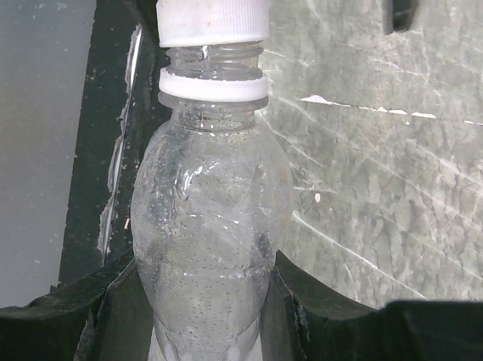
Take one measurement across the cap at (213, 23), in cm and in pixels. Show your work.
Real size ≈ 2.9 cm
Edge pixels: (158, 23), (268, 23)
Size in the image = 268 - 158 = 110 px
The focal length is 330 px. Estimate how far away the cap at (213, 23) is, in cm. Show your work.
Distance from the camera = focal length · real size / size in the image = 330 · 2.9 / 110 = 8.7 cm
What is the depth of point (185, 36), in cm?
8.2
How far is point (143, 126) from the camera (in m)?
0.335
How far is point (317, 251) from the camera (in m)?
0.303
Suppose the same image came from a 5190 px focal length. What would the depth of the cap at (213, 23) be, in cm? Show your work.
Distance from the camera = focal length · real size / size in the image = 5190 · 2.9 / 110 = 136.8 cm
